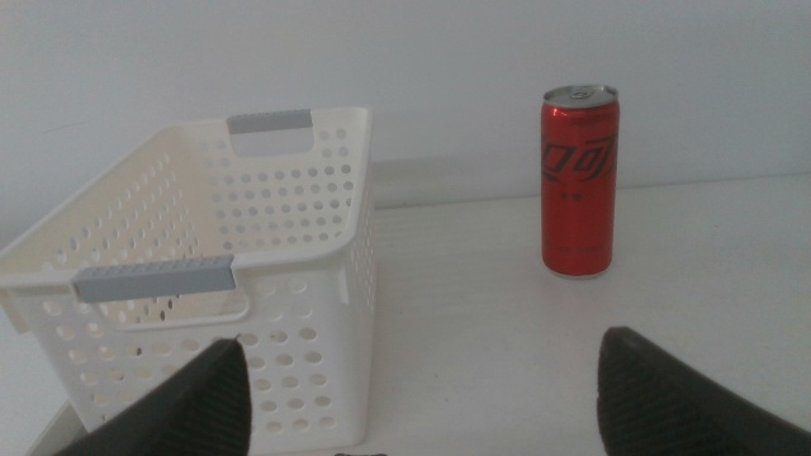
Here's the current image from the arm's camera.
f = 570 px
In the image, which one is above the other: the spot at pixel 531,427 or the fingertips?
the fingertips
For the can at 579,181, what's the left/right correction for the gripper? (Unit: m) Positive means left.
-0.121
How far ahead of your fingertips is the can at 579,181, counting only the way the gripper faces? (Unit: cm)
29.4
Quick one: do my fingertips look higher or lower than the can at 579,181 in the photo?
lower
